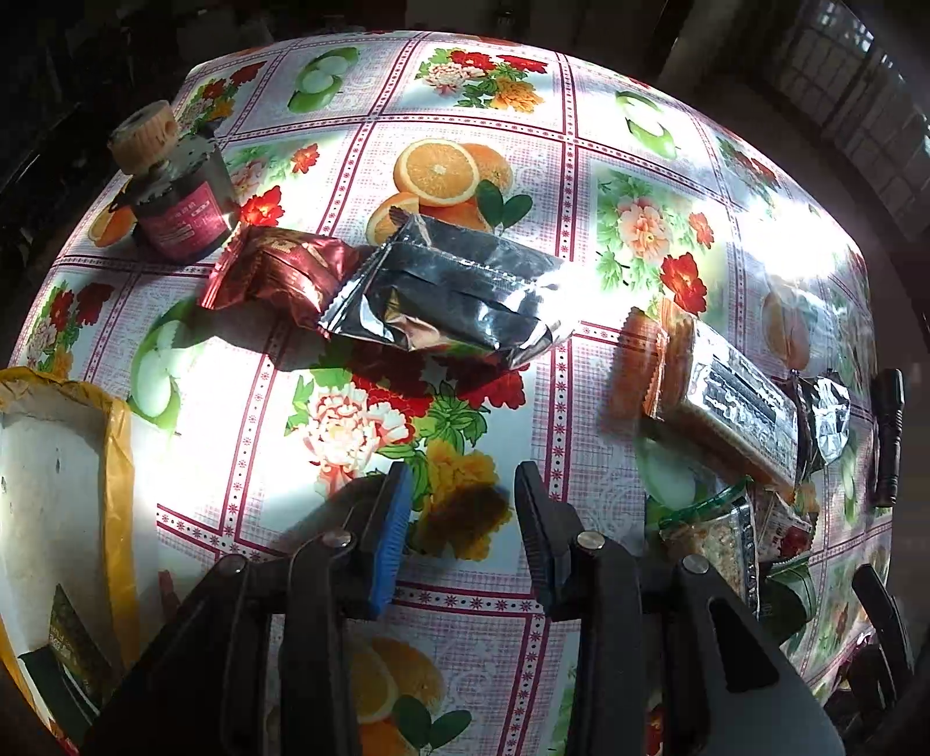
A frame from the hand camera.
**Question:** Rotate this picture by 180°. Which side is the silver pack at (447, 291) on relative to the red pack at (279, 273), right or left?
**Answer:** left

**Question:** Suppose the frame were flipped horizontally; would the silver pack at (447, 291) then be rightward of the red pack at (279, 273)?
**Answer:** no

